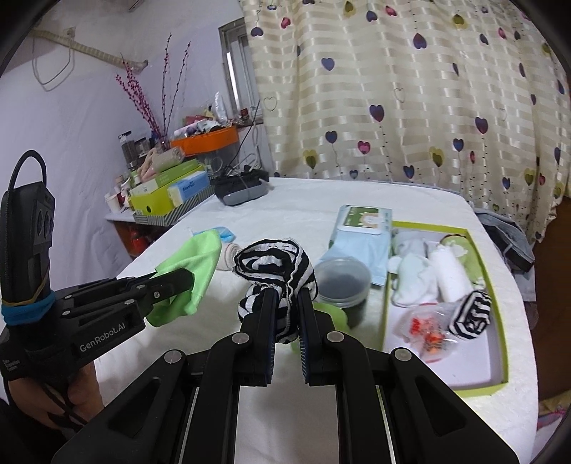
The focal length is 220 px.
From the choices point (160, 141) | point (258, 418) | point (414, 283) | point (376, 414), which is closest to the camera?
point (376, 414)

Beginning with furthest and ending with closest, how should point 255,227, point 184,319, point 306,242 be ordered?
point 255,227, point 306,242, point 184,319

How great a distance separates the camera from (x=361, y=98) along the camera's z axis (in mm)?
614

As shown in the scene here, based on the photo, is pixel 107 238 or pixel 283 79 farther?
pixel 107 238

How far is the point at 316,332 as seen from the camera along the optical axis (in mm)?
76

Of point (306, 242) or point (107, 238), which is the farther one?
point (107, 238)

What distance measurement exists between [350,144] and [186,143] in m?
0.649

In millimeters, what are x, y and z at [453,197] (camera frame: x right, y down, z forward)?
(452, -112, 449)

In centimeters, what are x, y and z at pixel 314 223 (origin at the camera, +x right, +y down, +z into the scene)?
(6.2, -3.3, 44.5)

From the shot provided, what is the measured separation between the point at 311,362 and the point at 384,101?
778 millimetres

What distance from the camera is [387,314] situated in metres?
0.221

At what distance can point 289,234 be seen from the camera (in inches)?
16.72

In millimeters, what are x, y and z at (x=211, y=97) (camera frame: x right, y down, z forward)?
(-333, -654, 822)

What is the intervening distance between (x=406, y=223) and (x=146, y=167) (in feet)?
3.663

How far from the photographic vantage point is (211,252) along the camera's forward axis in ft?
0.581

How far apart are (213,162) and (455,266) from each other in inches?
35.48

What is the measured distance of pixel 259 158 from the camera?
3.009 ft

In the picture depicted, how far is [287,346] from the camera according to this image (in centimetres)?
23.0

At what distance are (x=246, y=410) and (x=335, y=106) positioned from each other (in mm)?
803

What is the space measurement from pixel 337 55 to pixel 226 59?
1.667 ft

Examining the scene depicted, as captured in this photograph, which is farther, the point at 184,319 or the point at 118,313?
the point at 184,319

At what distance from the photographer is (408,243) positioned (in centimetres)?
27.4

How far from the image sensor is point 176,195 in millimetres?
624
